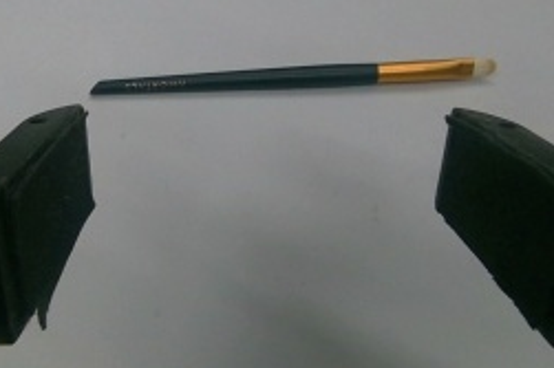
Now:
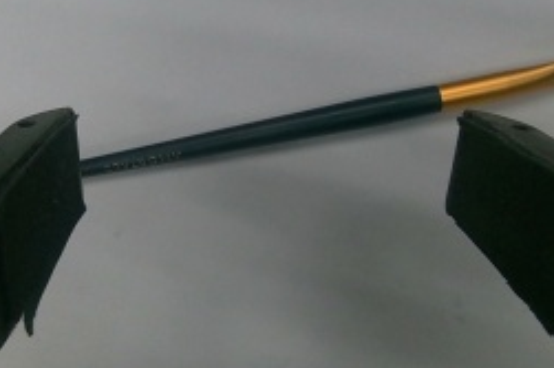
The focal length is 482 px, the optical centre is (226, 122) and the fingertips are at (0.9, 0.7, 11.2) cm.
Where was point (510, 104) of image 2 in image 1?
[426, 83]
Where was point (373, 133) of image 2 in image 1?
[328, 91]
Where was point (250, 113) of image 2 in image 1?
[237, 61]
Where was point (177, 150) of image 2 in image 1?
[183, 80]
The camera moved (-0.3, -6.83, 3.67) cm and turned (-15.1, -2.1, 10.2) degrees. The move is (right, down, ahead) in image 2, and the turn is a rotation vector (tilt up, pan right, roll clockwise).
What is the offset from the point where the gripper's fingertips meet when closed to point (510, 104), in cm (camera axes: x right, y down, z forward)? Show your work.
Match in image 1: (426, 83)
Lens distortion: small
Corrected for the turn = (426, 83) rotated by (15.1, 2.1, -10.2) degrees = (439, -93)
Disparity in y = -93 − 104 = -197 px
Pixels from centre = -93 − 122 = -215 px
Depth = (focal length × move down − pixels from centre × move ahead) / disparity = (482 × (-6.83) − (-215) × 3.67) / (-197) = (-3292.06 − (-789.05)) / (-197) = -2503.01 / (-197) = 12.7 cm
Right of the camera = (x − centre x) × depth / focal length = (510 − 226) × 12.7 / 482 = 7.5 cm
Down from the camera = (y − centre y) × depth / focal length = (104 − 122) × 12.7 / 482 = -0.5 cm
Offset = (right, down, depth) − fingertips = (7.5, -0.5, 12.7) − (0.9, 0.7, 11.2) = (6.6, -1.2, 1.5) cm
Would closing now pinch that exact spot? no
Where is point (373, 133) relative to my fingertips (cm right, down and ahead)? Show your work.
Match in image 1: (328, 91)
Lens distortion: small
Corrected for the turn = (328, 91) rotated by (15.1, 2.1, -10.2) degrees = (334, -63)
Disparity in y = -63 − 133 = -196 px
Pixels from centre = -63 − 122 = -185 px
Depth = (focal length × move down − pixels from centre × move ahead) / disparity = (482 × (-6.83) − (-185) × 3.67) / (-196) = (-3292.06 − (-678.95)) / (-196) = -2613.11 / (-196) = 13.3 cm
Right of the camera = (x − centre x) × depth / focal length = (373 − 226) × 13.3 / 482 = 4.1 cm
Down from the camera = (y − centre y) × depth / focal length = (133 − 122) × 13.3 / 482 = 0.3 cm
Offset = (right, down, depth) − fingertips = (4.1, 0.3, 13.3) − (0.9, 0.7, 11.2) = (3.2, -0.4, 2.1) cm
Would closing now pinch that exact spot? no
